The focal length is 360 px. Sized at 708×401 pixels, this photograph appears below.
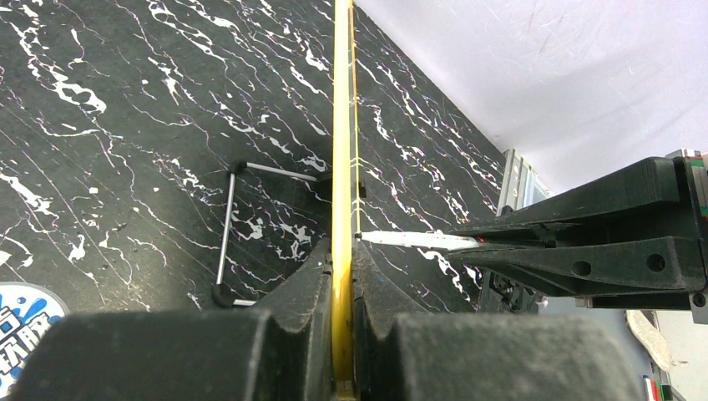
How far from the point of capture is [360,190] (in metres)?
0.486

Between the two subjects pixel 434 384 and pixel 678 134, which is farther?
pixel 678 134

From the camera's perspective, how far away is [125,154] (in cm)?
33.4

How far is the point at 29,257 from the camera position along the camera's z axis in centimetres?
26.3

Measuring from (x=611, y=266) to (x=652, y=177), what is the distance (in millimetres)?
45

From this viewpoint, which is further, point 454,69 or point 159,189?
point 454,69

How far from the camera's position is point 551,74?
0.677 m

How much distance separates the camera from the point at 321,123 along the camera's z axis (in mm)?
501

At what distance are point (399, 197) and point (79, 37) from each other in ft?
1.364

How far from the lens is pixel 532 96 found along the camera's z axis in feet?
2.348

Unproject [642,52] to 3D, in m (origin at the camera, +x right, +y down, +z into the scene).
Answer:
(0.499, -0.257, 0.602)

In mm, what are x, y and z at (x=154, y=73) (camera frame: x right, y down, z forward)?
(-208, -141, 387)

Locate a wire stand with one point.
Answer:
[230, 225]

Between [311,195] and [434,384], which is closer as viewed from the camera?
[434,384]

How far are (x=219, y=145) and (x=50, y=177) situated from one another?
15.1cm

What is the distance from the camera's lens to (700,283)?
148 millimetres

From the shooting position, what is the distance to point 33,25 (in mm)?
337

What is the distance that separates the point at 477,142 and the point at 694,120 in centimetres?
37.1
